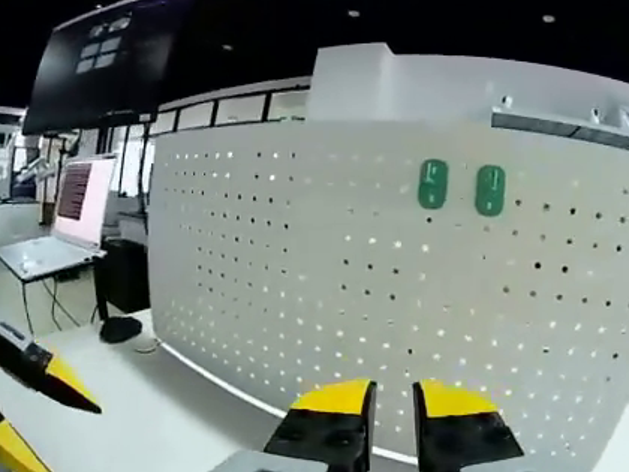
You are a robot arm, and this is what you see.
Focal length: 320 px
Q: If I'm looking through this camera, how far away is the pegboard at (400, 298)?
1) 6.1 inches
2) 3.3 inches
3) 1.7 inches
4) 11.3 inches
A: 4
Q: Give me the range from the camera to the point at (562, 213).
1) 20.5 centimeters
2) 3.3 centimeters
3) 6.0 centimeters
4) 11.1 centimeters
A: 1
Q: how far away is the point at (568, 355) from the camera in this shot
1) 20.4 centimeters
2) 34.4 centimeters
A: 1
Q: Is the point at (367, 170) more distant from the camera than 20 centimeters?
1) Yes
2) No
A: 1
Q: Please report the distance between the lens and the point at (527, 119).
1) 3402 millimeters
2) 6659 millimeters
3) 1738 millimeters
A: 3
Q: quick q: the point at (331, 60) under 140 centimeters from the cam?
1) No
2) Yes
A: 1
